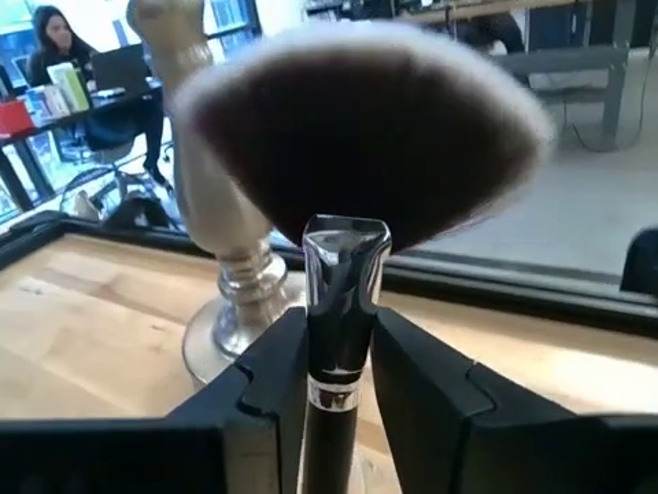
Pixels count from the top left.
Based on this photo, what's the distance between the surface at (376,196) and the surface at (26,356) (centimetres)? Roughly is fine. Digits only. -> 41
I need to know which is nearer the camera, the surface at (26,356) or the surface at (400,39). -> surface at (400,39)
What's the depth of the surface at (502,137) in this frame (centimetres)? Roughly is fine. Digits only. -> 10
depth from camera for the surface at (376,196)
(in centimetres) Roughly is fine. Digits only. -> 10
